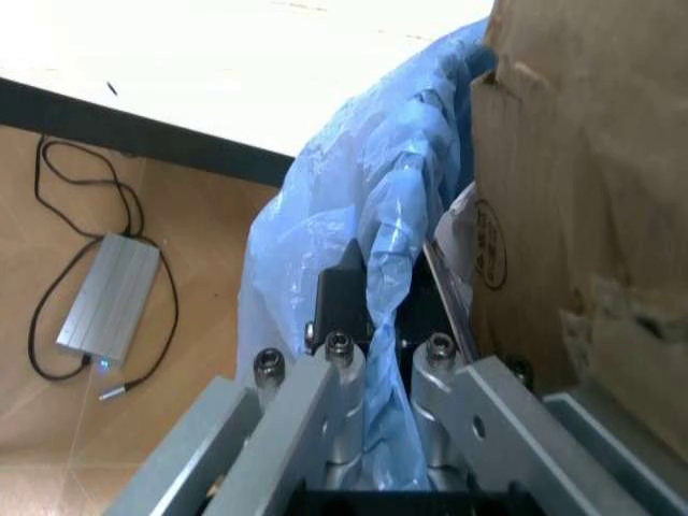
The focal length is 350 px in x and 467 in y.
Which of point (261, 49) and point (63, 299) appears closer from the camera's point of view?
point (261, 49)

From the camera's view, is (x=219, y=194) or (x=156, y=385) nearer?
(x=156, y=385)

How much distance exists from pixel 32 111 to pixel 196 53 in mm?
102

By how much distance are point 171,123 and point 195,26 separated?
0.242 ft

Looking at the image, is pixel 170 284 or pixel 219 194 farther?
pixel 219 194

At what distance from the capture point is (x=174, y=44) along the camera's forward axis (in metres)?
0.24

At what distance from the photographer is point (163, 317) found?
92.7 centimetres

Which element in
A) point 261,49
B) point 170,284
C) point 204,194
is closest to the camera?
point 261,49

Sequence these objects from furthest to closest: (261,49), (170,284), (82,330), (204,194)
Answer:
(204,194)
(170,284)
(82,330)
(261,49)

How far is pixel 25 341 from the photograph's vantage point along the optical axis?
785 millimetres

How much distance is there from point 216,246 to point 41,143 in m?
0.53

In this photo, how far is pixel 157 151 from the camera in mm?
240

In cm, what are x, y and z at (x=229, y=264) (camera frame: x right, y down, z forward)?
(-33.9, 1.5, 106.6)

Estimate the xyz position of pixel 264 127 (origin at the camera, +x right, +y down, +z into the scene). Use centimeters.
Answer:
(-5.2, -6.8, 23.9)

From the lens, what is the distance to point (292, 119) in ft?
0.83

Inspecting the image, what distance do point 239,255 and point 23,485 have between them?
613 millimetres

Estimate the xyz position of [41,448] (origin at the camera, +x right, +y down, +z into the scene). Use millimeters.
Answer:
(-623, 298, 721)

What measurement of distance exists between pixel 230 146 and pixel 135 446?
775 mm

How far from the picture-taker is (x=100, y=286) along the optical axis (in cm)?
85.7

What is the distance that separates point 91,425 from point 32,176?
55.6 cm

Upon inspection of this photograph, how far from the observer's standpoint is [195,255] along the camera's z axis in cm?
103.3

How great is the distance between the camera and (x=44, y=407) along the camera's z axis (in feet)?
2.46

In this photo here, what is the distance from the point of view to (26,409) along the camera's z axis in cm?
73.7
